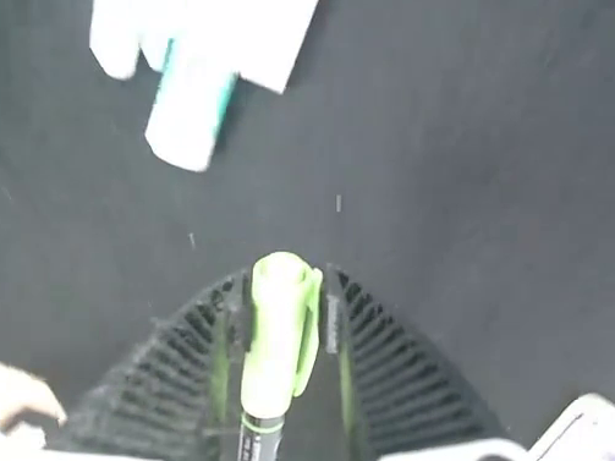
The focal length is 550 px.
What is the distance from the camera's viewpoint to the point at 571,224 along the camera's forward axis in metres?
0.244

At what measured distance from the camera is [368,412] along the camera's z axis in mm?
89

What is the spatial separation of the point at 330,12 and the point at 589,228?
147 mm

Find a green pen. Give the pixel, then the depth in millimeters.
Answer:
(276, 347), 127 millimeters

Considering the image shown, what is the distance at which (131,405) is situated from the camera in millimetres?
90

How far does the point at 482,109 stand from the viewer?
221mm

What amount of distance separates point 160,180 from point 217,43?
0.191 ft

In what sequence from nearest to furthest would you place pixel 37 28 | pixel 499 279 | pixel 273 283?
pixel 273 283 → pixel 37 28 → pixel 499 279

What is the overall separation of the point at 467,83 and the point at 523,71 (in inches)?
0.91

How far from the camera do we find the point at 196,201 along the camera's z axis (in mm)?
222

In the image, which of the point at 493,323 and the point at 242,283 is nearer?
the point at 242,283

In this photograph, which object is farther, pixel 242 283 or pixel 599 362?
pixel 599 362

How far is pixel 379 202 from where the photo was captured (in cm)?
23.1

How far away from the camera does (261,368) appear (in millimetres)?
130

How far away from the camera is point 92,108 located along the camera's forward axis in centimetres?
20.2

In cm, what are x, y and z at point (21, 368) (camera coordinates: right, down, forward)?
(-12.0, 5.8, 23.6)

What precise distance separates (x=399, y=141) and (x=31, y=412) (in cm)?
19.3

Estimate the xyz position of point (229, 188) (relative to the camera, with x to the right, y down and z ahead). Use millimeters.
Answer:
(-31, -17, 222)
